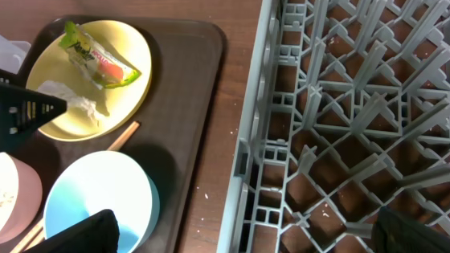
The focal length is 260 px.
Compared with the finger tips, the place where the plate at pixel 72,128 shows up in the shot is higher.
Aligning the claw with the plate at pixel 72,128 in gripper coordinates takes 23 centimetres to the left and 6 centimetres down.
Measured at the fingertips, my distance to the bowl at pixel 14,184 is 33 centimetres.
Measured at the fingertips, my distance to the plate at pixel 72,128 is 34 centimetres.
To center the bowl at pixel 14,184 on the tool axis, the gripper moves 26 centimetres to the left and 10 centimetres down.
